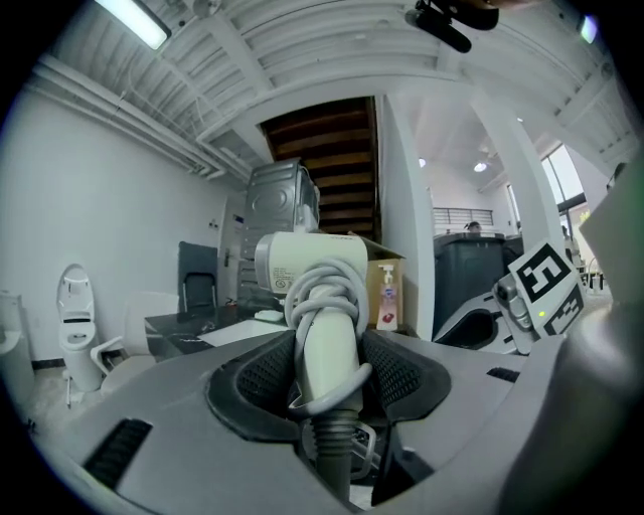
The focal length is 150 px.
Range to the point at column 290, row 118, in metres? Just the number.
1.358
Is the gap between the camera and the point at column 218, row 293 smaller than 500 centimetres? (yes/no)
Yes.
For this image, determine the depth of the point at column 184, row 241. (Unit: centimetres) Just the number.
166.5
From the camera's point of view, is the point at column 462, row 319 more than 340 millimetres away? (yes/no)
No.
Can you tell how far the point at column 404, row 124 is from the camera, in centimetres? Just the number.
85.1
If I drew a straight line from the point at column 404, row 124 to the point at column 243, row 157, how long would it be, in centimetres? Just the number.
214.3
